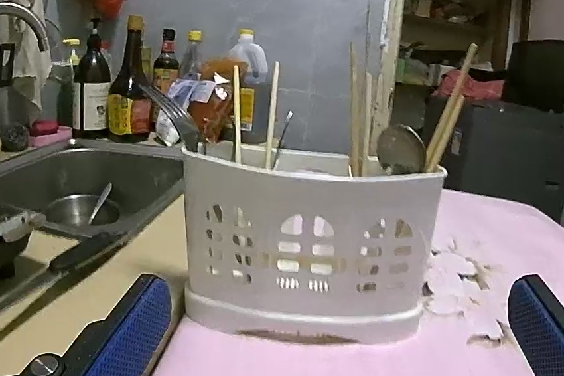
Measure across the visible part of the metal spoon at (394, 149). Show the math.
True size: about 3.6 cm
Edges: (376, 149), (424, 149)
Size in pixels = 424 - 376 = 48 px
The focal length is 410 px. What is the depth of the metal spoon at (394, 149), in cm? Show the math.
Distance = focal length * true size / size in pixels = 410 * 3.6 / 48 = 30.8 cm
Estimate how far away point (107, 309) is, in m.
0.259
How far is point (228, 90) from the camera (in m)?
0.836
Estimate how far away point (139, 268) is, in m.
0.324
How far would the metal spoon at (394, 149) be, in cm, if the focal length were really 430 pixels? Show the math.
Distance = focal length * true size / size in pixels = 430 * 3.6 / 48 = 32.2 cm
